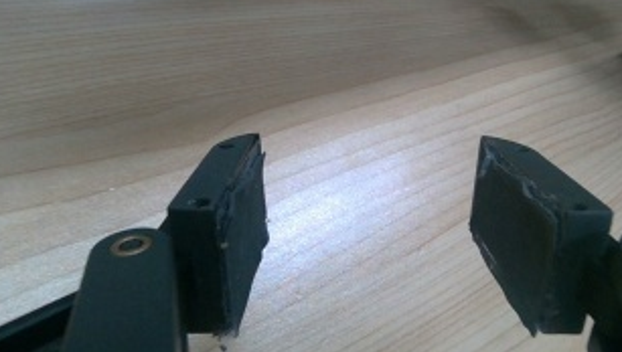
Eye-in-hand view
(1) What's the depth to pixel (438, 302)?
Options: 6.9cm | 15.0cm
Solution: 15.0cm
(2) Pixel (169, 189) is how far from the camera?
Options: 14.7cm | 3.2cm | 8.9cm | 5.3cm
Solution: 14.7cm
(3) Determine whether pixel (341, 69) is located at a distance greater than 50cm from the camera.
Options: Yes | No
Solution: No
